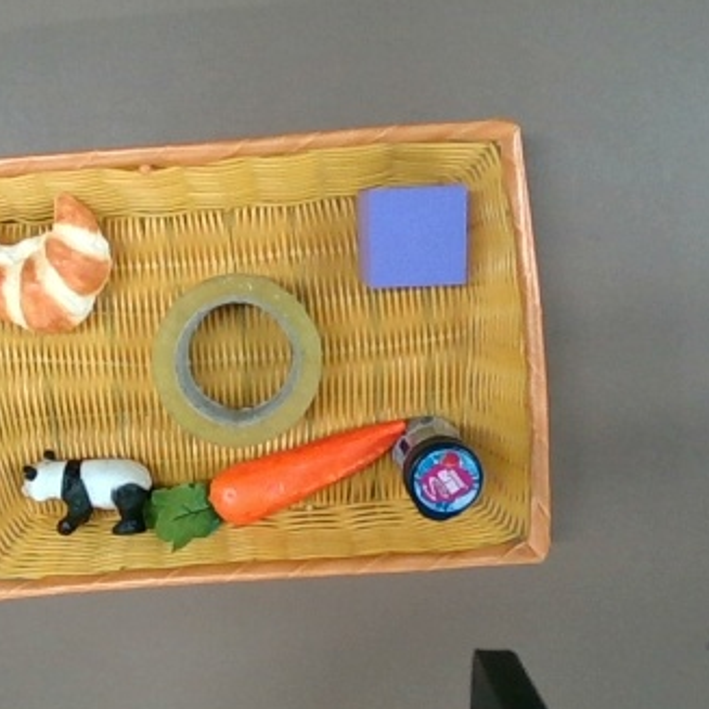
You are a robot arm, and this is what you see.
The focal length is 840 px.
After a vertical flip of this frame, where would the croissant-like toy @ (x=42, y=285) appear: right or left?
Left
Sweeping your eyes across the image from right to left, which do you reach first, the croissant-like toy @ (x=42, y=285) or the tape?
The tape
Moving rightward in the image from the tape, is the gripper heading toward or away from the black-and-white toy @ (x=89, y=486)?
Away from
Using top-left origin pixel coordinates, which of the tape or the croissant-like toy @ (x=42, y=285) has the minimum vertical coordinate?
The croissant-like toy
